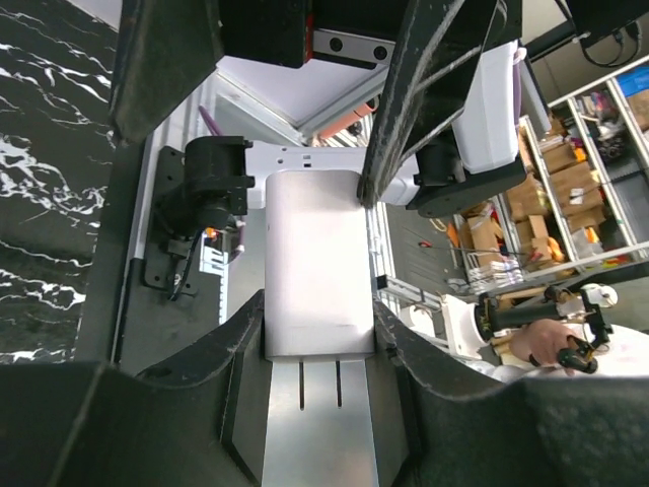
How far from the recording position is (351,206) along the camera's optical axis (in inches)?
4.67

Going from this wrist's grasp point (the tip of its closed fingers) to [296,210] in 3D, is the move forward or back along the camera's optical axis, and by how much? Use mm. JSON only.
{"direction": "back", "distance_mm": 32}

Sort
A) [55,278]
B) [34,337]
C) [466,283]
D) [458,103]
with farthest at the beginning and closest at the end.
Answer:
[466,283]
[55,278]
[34,337]
[458,103]

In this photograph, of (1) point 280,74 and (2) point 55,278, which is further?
(1) point 280,74

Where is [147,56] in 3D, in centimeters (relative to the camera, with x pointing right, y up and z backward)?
(-5.9, 6.3, -13.0)

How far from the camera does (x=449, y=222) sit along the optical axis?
3847 millimetres

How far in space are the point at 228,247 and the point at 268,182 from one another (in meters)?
0.461

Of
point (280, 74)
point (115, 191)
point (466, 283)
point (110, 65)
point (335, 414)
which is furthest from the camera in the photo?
point (466, 283)

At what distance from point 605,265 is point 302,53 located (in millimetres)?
3849

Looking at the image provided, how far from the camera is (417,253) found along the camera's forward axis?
3024mm

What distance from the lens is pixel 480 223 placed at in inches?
142.48

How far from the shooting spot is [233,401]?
7.2 cm

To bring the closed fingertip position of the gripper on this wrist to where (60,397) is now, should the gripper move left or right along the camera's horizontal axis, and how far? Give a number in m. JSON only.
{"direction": "left", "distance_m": 0.020}

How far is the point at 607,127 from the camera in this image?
132.26 inches

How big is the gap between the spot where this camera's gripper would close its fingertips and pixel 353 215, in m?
0.044

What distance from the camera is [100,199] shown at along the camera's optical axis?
0.449m

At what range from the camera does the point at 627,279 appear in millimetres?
3215

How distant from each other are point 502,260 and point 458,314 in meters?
2.613

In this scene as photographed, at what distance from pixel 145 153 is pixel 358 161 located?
0.284 m

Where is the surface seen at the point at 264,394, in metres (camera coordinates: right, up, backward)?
(-0.017, -0.041, -0.109)

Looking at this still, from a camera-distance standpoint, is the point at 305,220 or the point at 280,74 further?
the point at 280,74

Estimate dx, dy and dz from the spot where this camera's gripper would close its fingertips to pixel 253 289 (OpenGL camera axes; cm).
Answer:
(-10.6, -4.3, -43.4)

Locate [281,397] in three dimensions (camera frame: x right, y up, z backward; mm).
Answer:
(-63, -211, -554)

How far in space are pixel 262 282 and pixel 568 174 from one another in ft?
11.982

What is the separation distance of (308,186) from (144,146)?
47.8cm

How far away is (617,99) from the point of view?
3282 millimetres

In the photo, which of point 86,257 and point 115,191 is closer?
point 86,257
